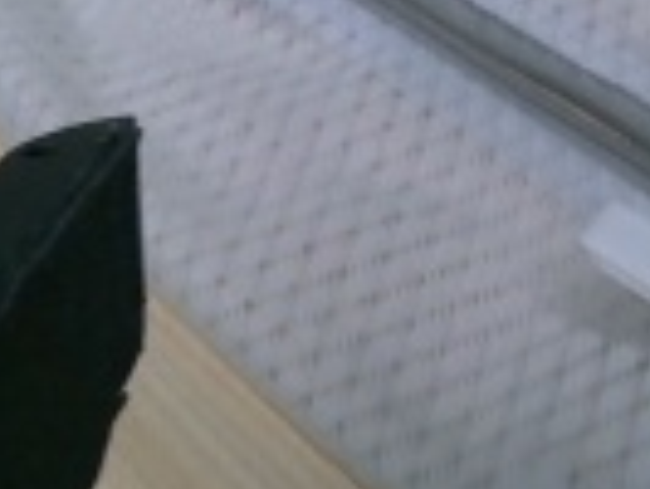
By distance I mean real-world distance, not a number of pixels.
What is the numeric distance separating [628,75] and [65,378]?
5.17 inches

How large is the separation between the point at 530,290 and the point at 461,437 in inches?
1.01

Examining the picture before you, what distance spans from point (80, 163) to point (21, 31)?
0.128 meters

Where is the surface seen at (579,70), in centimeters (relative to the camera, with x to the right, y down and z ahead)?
(4.6, -3.1, 18.5)

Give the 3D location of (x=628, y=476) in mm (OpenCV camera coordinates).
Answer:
(42, 32, 151)

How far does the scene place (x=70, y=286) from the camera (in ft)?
0.269

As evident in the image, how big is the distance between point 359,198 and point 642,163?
0.048m

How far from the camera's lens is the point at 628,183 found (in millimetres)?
174

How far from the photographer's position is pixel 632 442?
0.152 meters

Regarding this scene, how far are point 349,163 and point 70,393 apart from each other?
0.103 m

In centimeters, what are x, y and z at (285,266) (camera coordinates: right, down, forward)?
(-0.6, 0.3, 17.4)

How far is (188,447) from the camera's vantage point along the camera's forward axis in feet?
0.545

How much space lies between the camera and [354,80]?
0.616 feet

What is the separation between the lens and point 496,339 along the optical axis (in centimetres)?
16.5

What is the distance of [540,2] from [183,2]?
69mm

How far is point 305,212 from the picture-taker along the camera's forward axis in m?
0.177

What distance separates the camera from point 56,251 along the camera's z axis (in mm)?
79

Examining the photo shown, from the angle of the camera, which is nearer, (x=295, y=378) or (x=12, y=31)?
(x=295, y=378)

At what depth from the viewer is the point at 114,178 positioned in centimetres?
9.1
